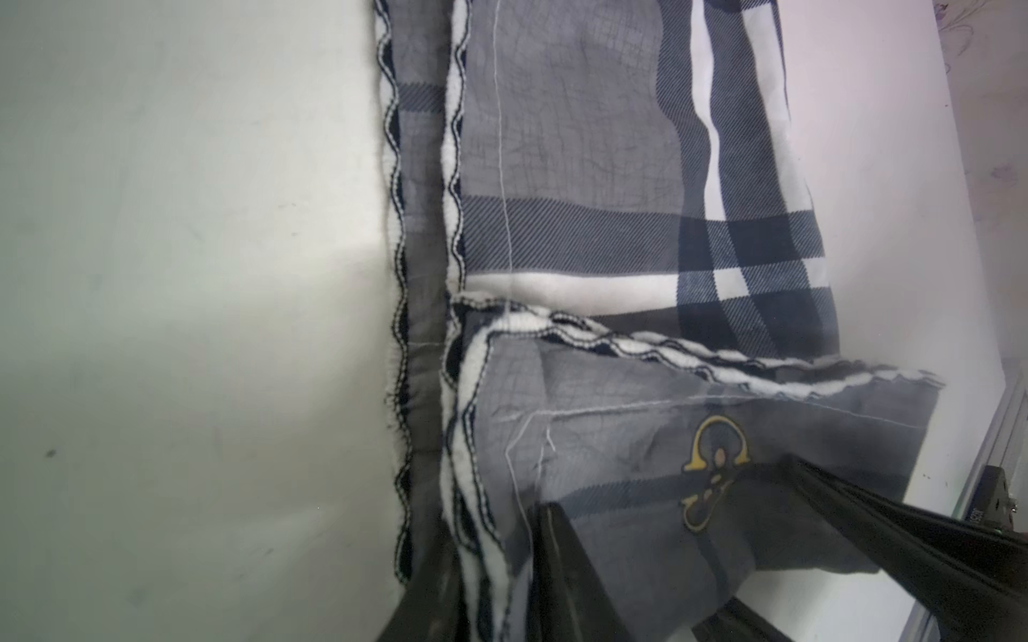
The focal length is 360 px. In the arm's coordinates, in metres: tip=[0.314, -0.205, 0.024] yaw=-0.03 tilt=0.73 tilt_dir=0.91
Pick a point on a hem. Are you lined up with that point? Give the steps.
Hem: pixel (471, 516)
Spot straight below the gripper: (510, 520)
Error right in the picture ≈ -0.018 m
Error up in the picture ≈ 0.010 m
Picture right, in the arm's axes = (cos(yaw), sin(yaw)) = (cos(-0.03), sin(-0.03)) = (1.000, -0.030)
Picture up, in the arm's axes = (-sin(yaw), cos(yaw)) = (0.030, 1.000)
Move = error right · picture right + error up · picture up = -0.018 · (1.000, -0.030) + 0.010 · (0.030, 1.000) = (-0.018, 0.011) m
Goal = tip + move = (0.314, -0.205) + (-0.018, 0.011) = (0.296, -0.194) m
Length of the move = √((-0.018)² + 0.011²) = 0.021 m
Lined up (within 0.02 m)? 0.021 ≥ 0.02, so no
